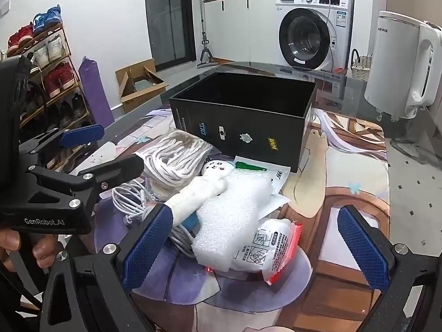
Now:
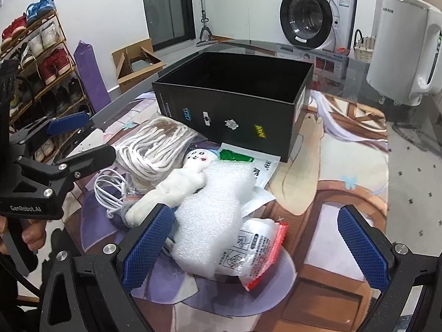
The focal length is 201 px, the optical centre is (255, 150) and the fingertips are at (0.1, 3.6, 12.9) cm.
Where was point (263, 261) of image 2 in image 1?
[282, 257]
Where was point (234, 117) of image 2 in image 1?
[248, 131]
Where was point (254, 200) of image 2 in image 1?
[271, 203]
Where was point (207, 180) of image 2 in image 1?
[228, 185]
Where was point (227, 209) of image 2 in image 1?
[246, 209]
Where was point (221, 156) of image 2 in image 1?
[236, 166]
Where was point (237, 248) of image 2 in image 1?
[258, 245]
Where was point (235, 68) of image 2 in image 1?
[244, 88]
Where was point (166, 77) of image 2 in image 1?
[182, 93]
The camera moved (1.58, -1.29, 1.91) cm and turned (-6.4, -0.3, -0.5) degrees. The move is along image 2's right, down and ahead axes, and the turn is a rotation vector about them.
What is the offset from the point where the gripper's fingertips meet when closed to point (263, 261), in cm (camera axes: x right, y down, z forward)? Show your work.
Same point in image 1: (282, 257)
Lens distortion: large, but it mostly cancels out here
Without the rotation = (282, 257) rotated by (6.4, 0.3, 0.5) degrees = (281, 230)
Shift in y = 230 - 261 = -31 px
Pixels from centre = 230 - 150 = 80 px
Depth = (focal length · move down - pixels from centre · move ahead) / shift = (201 · (-1.29) - 80 · 1.91) / (-31) = (-259.29 - 152.8) / (-31) = -412.09 / (-31) = 13.3 cm
Right of the camera ≈ 0.5 cm
Down from the camera ≈ 8.2 cm
From the fingertips = (right, down, depth) - fingertips = (0.5, 8.2, 13.3) - (0.1, 3.6, 12.9) = (0.4, 4.6, 0.4) cm
Between the fingers? no
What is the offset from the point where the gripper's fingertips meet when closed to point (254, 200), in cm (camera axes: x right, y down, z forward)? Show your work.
Same point in image 1: (271, 203)
Lens distortion: small
Without the rotation = (271, 203) rotated by (6.4, 0.3, 0.5) degrees = (271, 180)
Shift in y = 180 - 200 = -20 px
Pixels from centre = 180 - 150 = 30 px
Depth = (focal length · move down - pixels from centre · move ahead) / shift = (201 · (-1.29) - 30 · 1.91) / (-20) = (-259.29 - 57.3) / (-20) = -316.59 / (-20) = 15.8 cm
Right of the camera = (x - centre x) · depth / focal length = (254 - 255) · 15.8 / 201 = -0.1 cm
Down from the camera = (y - centre y) · depth / focal length = (200 - 150) · 15.8 / 201 = 3.9 cm
From the fingertips = (right, down, depth) - fingertips = (-0.1, 3.9, 15.8) - (0.1, 3.6, 12.9) = (-0.2, 0.3, 2.9) cm
Between the fingers? no
